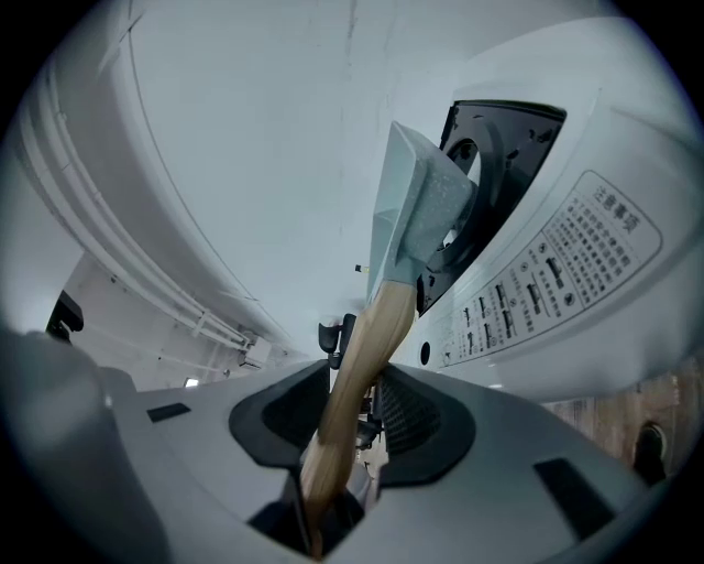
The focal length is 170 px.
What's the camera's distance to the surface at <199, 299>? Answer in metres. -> about 2.43 meters
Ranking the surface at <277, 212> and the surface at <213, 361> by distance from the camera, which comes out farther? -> the surface at <213, 361>
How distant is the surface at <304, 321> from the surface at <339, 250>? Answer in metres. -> about 1.46 meters
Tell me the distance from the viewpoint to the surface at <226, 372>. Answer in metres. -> about 2.90 meters
